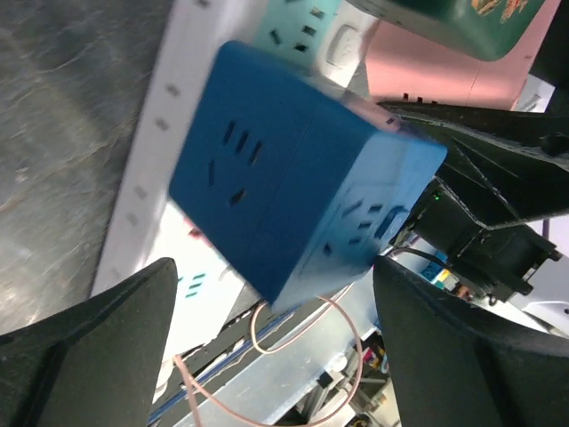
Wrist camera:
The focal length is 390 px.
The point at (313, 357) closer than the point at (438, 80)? No.
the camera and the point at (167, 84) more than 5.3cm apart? Yes.
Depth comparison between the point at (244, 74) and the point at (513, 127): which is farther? point at (513, 127)
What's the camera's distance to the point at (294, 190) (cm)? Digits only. 9.9
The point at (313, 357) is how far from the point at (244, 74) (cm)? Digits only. 59.5
